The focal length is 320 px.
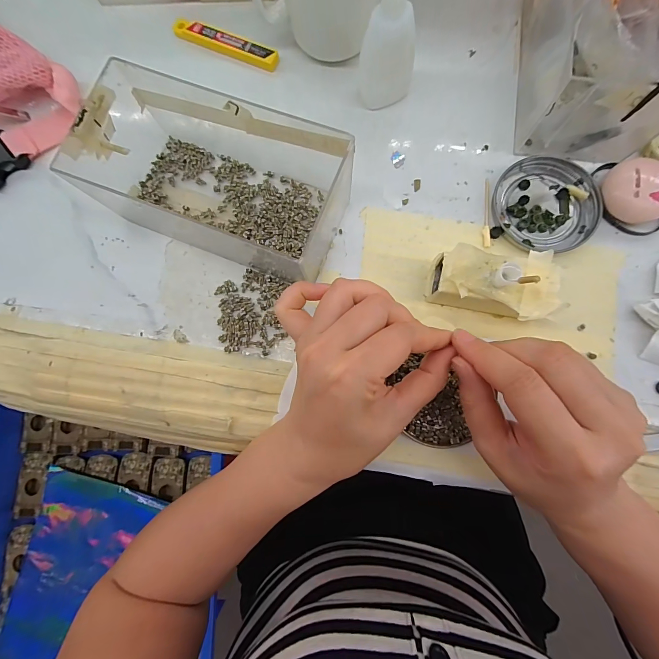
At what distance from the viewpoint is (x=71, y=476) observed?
50.7cm

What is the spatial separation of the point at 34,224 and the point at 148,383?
6.93 inches

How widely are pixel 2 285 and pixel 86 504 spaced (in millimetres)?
410

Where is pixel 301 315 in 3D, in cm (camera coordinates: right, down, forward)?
(-1.7, -0.9, 19.9)

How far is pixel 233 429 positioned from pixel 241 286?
11.1cm

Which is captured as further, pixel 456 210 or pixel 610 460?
pixel 456 210

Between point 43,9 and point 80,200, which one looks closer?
point 80,200

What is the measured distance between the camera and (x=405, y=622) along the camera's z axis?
0.207 meters

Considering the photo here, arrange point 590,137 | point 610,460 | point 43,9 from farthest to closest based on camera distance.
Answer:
point 43,9 > point 590,137 > point 610,460

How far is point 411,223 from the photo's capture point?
10.46 inches

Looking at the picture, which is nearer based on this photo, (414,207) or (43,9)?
(414,207)

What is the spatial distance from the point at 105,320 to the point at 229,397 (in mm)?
125

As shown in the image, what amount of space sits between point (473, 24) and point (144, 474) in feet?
2.260

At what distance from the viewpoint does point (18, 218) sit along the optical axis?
0.915ft

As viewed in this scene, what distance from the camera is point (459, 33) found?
0.951 ft

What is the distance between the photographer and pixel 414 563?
29.5cm

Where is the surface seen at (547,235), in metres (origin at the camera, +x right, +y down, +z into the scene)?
(0.173, -0.074, 0.257)

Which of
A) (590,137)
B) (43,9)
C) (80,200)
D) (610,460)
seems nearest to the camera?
(610,460)

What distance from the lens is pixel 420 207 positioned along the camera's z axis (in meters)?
0.267

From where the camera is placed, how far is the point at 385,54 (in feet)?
0.791

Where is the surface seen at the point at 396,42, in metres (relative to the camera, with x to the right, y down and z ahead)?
(0.049, -0.209, 0.236)

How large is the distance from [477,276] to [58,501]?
2.215 feet

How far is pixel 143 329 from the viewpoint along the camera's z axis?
0.862 ft
